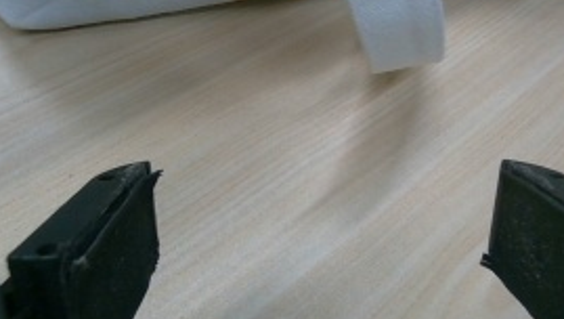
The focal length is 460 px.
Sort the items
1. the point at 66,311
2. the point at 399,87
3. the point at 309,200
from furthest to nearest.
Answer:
the point at 399,87 → the point at 309,200 → the point at 66,311

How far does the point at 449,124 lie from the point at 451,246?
5.2 cm

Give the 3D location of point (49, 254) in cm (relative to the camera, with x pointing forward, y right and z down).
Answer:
(6.6, -3.3, 1.4)

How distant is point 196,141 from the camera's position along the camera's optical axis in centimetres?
16.3

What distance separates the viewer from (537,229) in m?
0.082

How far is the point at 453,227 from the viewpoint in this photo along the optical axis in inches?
5.94

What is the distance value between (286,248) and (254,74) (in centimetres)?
7.5

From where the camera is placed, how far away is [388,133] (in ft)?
0.562

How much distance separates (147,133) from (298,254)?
0.228 feet

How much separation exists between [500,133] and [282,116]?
8.5 centimetres

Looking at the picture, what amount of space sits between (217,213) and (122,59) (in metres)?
0.080

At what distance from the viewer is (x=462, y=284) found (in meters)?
0.140

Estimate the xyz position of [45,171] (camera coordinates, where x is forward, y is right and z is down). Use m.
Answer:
(0.153, -0.079, 0.004)

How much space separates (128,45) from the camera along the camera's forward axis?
189 millimetres

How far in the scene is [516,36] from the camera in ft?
0.685

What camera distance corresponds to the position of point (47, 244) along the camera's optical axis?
6.7cm

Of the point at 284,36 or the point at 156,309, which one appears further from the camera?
the point at 284,36

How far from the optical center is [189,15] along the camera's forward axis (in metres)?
0.201

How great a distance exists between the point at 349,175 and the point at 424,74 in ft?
0.208

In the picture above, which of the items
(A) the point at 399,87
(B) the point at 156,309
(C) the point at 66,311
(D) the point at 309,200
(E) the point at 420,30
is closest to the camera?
(C) the point at 66,311

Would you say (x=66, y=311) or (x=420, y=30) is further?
(x=420, y=30)

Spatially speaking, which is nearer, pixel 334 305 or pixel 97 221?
pixel 97 221

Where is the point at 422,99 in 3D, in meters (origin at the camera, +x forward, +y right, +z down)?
(0.182, 0.057, -0.024)
